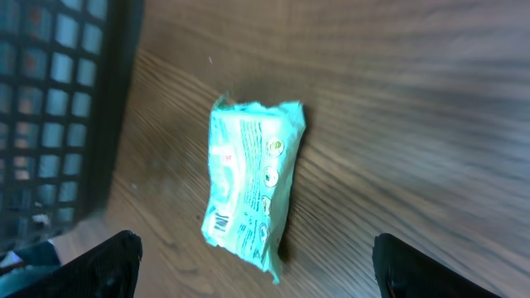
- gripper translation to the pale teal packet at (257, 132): left by 0 cm, then up by 1 cm, then forward by 9 cm
